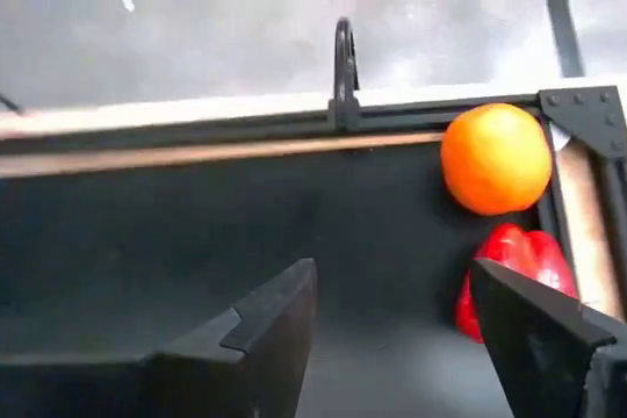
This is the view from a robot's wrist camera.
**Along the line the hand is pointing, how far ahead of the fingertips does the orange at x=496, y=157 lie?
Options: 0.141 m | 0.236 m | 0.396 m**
0.141 m

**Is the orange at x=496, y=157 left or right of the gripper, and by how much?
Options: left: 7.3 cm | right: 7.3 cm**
right: 7.3 cm

